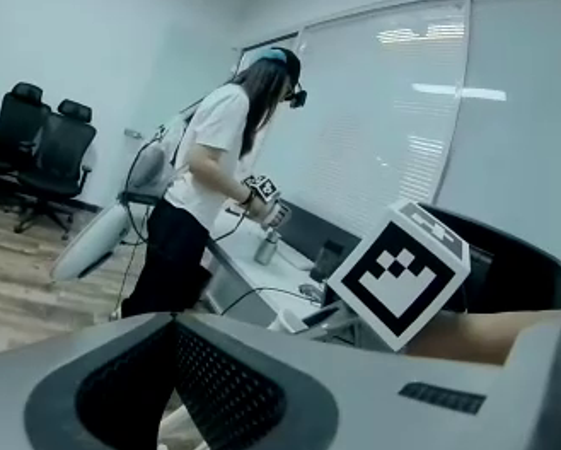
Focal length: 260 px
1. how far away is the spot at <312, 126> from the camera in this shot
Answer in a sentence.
Measured from the camera, the spot at <312, 126> is 1.71 meters away.
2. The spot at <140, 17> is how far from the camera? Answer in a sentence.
The estimated depth of the spot at <140, 17> from the camera is 1.83 meters.
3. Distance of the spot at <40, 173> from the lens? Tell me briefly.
The spot at <40, 173> is at a depth of 1.51 meters.
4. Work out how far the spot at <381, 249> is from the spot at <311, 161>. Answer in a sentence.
The distance of the spot at <381, 249> from the spot at <311, 161> is about 1.56 meters.
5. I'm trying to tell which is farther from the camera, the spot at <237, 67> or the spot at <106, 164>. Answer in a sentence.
Of the spot at <237, 67> and the spot at <106, 164>, the more distant from the viewpoint is the spot at <237, 67>.
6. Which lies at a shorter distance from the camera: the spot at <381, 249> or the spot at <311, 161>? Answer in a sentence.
When the spot at <381, 249> and the spot at <311, 161> are compared by distance to the camera, the closer is the spot at <381, 249>.
